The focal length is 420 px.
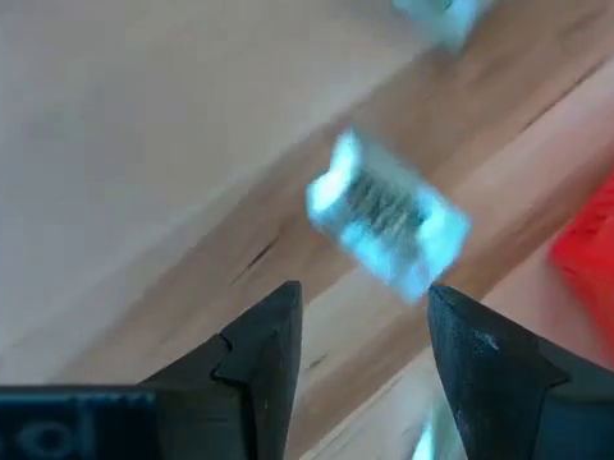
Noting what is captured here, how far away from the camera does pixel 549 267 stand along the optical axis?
159 millimetres

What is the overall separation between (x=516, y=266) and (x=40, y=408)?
157 mm

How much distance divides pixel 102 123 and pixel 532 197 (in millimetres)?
145

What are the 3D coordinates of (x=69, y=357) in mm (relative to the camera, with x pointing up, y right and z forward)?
(-35, -65, 117)

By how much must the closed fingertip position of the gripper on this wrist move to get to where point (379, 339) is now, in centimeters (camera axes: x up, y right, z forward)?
(-1.8, 0.8, 3.4)

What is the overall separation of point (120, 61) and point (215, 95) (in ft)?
0.08

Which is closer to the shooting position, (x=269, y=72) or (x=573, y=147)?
(x=269, y=72)

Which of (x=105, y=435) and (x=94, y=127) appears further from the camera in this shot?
(x=94, y=127)

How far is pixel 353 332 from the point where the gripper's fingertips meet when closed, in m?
0.03

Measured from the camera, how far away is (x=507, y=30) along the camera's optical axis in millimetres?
139

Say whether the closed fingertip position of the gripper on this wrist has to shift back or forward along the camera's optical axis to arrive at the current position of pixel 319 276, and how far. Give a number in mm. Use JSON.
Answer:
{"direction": "forward", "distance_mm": 25}

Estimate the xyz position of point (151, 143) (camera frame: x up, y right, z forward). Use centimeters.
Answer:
(2.3, -4.2, 11.4)

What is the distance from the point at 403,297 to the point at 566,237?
0.233ft

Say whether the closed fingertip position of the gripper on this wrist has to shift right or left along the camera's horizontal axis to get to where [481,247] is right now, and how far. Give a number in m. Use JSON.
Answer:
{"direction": "right", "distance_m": 0.047}

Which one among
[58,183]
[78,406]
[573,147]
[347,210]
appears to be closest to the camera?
[78,406]

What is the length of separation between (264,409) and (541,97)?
14.4 centimetres

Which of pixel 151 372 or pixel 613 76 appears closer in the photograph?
pixel 151 372

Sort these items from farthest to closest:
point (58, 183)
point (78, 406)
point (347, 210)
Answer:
1. point (347, 210)
2. point (58, 183)
3. point (78, 406)

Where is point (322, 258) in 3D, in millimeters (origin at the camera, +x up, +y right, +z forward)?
(-9, 5, 133)

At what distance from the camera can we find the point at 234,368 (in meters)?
0.06

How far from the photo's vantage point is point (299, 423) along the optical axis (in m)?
0.14

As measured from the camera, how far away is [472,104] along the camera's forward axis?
139 mm

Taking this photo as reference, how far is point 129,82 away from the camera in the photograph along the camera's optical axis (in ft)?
0.36

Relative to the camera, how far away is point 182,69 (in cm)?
11.3

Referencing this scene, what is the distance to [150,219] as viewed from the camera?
0.12 meters

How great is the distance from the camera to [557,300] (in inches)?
6.40

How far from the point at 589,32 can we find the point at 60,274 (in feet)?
0.64
